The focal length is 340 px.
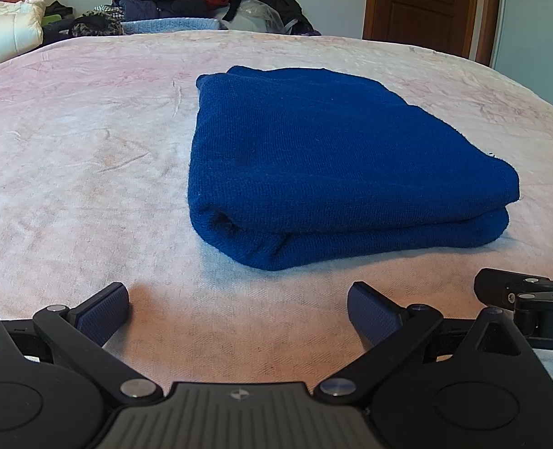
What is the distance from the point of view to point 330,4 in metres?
1.99

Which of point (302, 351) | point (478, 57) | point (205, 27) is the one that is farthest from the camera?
point (478, 57)

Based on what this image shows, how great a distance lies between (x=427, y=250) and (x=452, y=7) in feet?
8.64

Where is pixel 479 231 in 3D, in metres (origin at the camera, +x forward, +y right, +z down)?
(0.183, 0.125, 0.006)

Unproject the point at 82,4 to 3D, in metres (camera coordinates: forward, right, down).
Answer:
(1.913, -1.467, -1.714)

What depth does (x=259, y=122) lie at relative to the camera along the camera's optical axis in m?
0.22

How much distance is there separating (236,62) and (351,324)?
1.400ft

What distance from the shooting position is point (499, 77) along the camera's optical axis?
0.65 meters

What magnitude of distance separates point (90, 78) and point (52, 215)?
31.0 cm

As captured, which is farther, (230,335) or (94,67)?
(94,67)

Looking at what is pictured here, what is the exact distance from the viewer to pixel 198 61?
0.46m

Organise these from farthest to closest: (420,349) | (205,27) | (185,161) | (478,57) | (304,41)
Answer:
(478,57)
(205,27)
(304,41)
(185,161)
(420,349)

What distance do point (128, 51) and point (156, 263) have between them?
0.50 m

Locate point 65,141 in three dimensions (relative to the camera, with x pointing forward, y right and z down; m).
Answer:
(0.240, -0.176, -0.069)

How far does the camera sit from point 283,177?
162 mm

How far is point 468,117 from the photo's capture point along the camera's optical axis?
370 millimetres

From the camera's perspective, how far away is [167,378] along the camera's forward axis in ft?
0.38

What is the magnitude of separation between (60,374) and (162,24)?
1.08 meters

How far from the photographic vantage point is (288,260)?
0.532 ft

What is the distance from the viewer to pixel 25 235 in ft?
0.51

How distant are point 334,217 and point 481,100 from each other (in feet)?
1.52

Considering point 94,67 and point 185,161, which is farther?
point 94,67

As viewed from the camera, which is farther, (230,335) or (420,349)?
(230,335)
